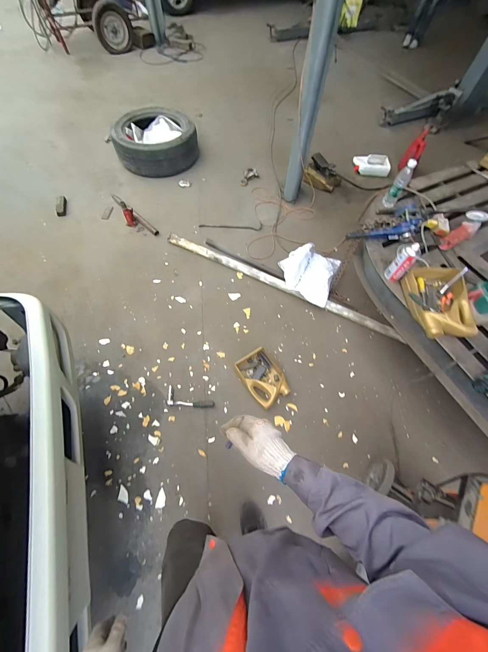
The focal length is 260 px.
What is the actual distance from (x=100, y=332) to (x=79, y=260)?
0.645 m

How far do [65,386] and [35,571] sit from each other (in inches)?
18.67

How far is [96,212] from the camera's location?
2025 millimetres

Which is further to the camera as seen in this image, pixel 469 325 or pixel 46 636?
pixel 469 325

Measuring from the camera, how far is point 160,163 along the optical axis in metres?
2.179

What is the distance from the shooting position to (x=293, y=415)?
1.387m

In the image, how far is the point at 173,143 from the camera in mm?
2118

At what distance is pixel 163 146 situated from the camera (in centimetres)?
209.6

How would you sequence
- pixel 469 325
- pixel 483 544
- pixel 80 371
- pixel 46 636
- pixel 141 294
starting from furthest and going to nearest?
pixel 141 294
pixel 80 371
pixel 469 325
pixel 46 636
pixel 483 544

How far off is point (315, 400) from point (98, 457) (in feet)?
3.678

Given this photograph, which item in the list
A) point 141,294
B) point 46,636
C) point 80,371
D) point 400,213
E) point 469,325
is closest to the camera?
point 46,636

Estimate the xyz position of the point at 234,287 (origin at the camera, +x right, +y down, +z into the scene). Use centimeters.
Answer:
(-6.7, -26.1, 174.7)

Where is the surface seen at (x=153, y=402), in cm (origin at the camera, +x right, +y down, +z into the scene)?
(-47.9, 40.7, 138.1)

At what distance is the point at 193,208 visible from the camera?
2126 millimetres

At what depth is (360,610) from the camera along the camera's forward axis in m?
0.227

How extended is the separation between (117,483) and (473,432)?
1731 mm

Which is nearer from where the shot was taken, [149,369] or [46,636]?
[46,636]

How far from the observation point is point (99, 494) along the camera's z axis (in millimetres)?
1165

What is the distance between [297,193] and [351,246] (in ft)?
3.421

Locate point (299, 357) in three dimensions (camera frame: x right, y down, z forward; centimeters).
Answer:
(33.0, 18.5, 153.9)

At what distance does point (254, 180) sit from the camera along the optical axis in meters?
2.317

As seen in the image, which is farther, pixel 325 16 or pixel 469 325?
pixel 325 16

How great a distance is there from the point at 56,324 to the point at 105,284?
83.7cm
